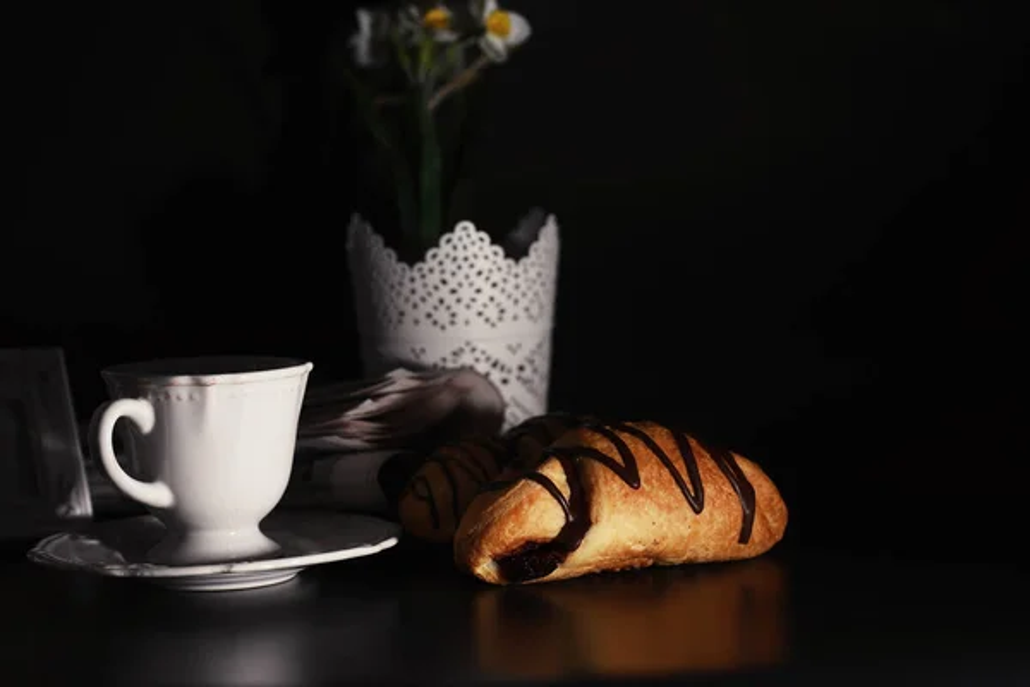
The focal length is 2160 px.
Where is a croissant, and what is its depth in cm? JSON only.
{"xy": [618, 509], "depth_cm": 86.4}
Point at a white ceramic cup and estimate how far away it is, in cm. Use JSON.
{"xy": [205, 449], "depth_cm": 86.0}
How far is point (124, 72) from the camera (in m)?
1.188
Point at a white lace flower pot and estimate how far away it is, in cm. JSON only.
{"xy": [460, 310], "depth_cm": 109.4}
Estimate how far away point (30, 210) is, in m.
1.184
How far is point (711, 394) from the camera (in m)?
1.226
